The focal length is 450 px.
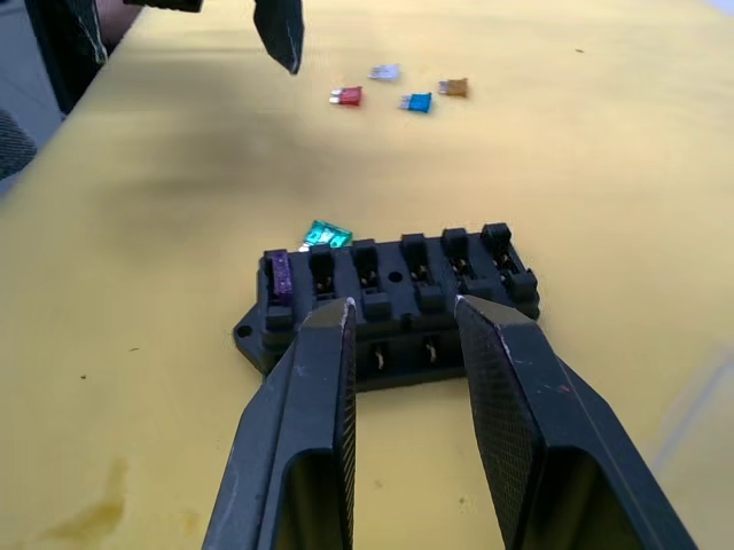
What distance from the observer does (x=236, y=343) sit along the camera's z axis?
161mm

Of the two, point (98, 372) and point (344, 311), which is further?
point (98, 372)

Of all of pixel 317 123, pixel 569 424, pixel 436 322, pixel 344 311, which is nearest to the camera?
pixel 569 424

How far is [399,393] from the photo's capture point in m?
0.16

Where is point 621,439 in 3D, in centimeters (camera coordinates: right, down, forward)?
(3.4, 2.4, 6.1)

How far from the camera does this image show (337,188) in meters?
0.23

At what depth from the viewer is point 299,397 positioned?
0.215 ft

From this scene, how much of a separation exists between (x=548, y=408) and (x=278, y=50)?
0.20m

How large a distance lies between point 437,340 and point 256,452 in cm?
10.2

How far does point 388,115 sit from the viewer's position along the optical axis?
28.2cm

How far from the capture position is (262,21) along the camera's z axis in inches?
8.22

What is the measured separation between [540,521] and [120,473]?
0.407ft

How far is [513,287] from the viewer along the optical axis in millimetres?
155

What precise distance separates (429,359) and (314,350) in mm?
91

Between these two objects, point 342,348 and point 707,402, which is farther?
point 707,402

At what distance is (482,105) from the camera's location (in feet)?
0.96

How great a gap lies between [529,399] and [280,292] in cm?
9.6

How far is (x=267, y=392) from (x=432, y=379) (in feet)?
0.33

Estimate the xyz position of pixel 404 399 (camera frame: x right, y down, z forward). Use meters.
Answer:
(0.012, 0.045, 0.154)

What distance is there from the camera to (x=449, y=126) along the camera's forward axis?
0.28 meters

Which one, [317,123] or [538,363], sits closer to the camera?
[538,363]

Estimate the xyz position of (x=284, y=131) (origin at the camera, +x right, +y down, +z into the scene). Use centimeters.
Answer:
(-5.0, -8.0, 26.5)

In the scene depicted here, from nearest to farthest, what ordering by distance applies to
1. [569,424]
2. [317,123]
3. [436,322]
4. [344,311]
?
[569,424], [344,311], [436,322], [317,123]
